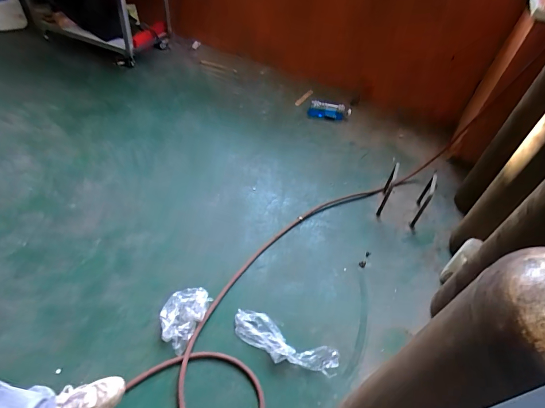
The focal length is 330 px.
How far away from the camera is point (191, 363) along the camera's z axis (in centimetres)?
118.1

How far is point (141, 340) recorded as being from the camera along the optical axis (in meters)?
1.224

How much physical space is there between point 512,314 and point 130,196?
1.732 metres

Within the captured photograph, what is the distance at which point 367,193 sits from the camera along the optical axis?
1.955m

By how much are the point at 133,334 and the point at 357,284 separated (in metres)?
0.940

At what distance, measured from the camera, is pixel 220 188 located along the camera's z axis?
2027mm

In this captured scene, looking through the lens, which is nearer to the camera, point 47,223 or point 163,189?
point 47,223

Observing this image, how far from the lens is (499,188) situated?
140.7cm

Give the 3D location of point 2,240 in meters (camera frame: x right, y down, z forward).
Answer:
(-1.245, 0.170, 1.519)

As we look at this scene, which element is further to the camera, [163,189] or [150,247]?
[163,189]

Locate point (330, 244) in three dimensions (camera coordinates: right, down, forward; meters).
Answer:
(0.295, 0.208, 1.671)

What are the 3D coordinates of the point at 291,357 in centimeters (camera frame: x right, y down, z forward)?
(6.8, 56.1, 120.1)

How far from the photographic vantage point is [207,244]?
5.264 feet

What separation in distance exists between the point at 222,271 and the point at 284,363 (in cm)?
48.8

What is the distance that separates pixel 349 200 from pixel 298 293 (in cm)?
70.9

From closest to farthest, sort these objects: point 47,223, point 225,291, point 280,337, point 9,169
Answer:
point 280,337
point 225,291
point 47,223
point 9,169

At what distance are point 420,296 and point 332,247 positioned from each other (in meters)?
0.449

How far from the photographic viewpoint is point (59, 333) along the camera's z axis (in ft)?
3.996

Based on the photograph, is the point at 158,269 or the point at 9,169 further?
the point at 9,169

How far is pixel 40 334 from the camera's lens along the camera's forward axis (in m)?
1.202

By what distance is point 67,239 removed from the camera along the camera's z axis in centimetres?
155.2

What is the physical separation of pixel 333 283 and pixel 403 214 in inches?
27.81

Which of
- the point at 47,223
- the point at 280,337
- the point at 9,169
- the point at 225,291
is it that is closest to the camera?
the point at 280,337
